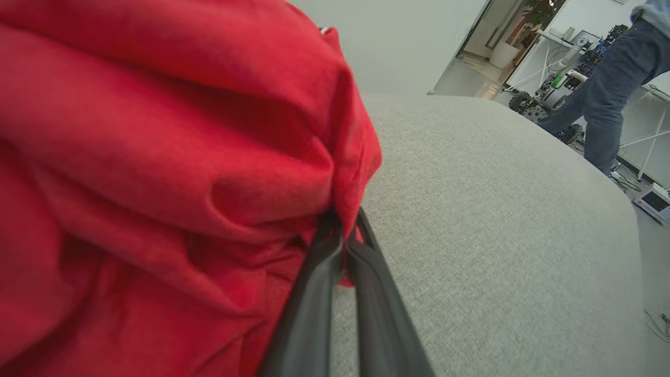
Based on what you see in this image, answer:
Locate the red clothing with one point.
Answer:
(157, 157)

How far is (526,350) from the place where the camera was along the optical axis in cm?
16.2

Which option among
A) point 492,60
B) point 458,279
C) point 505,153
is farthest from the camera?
point 492,60

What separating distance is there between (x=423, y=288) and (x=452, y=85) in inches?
113.11

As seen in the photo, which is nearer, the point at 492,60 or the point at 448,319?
the point at 448,319

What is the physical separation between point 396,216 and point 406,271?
0.159ft

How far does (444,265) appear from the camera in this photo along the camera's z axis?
0.623 feet

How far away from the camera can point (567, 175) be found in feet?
1.436

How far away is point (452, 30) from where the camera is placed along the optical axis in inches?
34.34

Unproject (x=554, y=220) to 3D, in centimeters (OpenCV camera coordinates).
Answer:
(26.3, 3.9, 29.9)

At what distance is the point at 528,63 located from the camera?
3033 mm

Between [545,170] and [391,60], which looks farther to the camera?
[391,60]

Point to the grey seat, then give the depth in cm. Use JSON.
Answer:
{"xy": [497, 220], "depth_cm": 25.6}

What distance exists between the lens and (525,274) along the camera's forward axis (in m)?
0.214

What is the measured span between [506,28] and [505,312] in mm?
5049

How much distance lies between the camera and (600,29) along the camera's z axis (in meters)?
2.438

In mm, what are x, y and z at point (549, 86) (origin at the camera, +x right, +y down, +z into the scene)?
(1994, -943, 2301)

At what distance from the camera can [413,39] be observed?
79.1 cm

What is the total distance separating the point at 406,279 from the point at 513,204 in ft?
0.672
